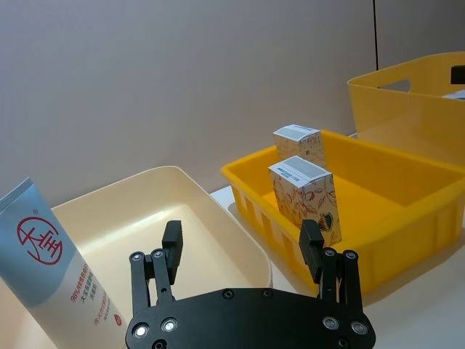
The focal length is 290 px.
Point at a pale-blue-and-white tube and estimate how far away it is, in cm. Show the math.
Pixel: (44, 269)
Edge pixels: (19, 300), (82, 257)
Size in the image = √((82 - 19)² + (300 - 257)²) = 76 px
Actual size ≈ 5.3 cm
Distance = focal length × actual size / size in the image = 290 × 5.3 / 76 = 20.2 cm
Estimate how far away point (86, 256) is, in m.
0.418
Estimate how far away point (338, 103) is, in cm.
56.1
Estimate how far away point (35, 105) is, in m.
0.383
